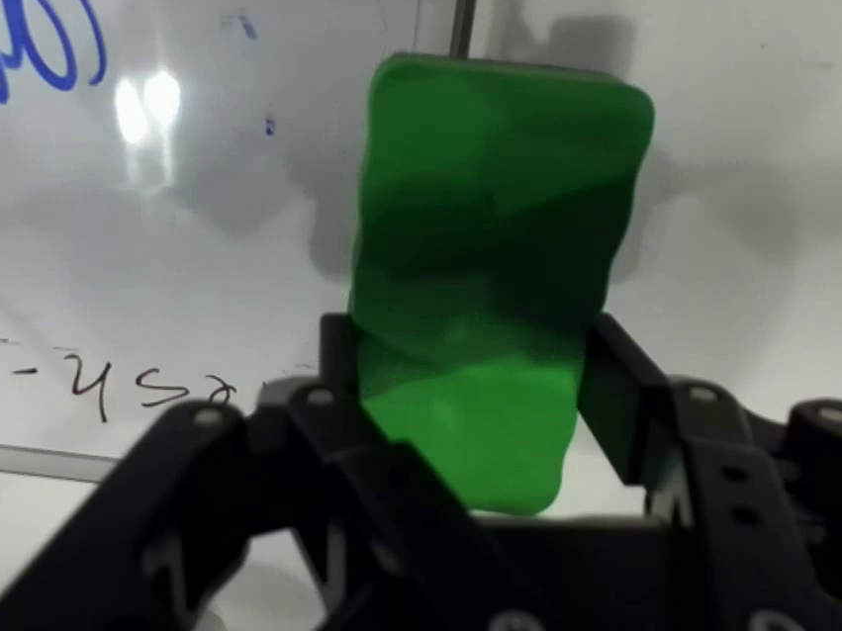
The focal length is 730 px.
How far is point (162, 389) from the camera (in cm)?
28.2
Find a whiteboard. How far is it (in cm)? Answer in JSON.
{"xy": [87, 244], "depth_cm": 25.9}
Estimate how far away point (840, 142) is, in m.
0.23
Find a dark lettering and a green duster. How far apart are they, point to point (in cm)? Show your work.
Dark lettering: at (28, 372), depth ~ 28.3 cm
Green duster: at (497, 167), depth ~ 14.3 cm
Gap across the image ~ 16.2 cm
Depth gap = 28.3 - 14.3 = 14.0 cm
Straight-line distance = sqrt(gap across the image**2 + depth gap**2) = sqrt(16.2**2 + 14.0**2) = 21.4 cm
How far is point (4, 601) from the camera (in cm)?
8.2
